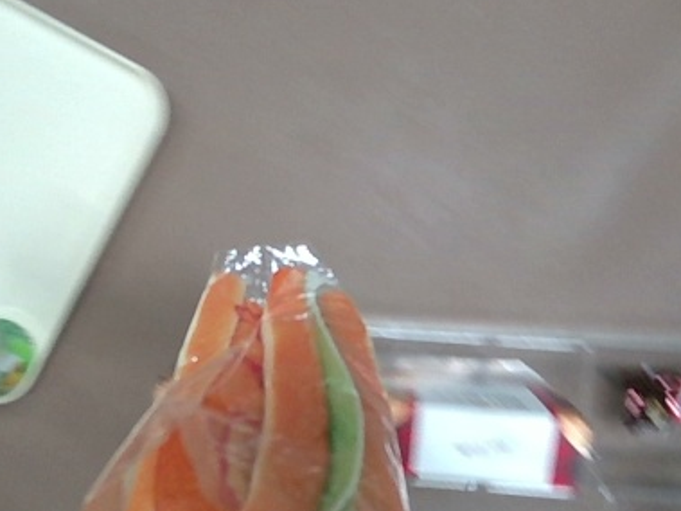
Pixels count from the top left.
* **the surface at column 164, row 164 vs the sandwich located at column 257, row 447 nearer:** The sandwich located at column 257, row 447.
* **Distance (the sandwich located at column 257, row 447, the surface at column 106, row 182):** 40.9 centimeters.
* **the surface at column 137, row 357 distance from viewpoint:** 49.0 centimeters.
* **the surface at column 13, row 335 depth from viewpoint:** 47.8 centimeters.
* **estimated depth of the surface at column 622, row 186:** 48.0 centimeters.
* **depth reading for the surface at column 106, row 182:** 49.0 centimeters.
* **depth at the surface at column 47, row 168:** 49.3 centimeters.
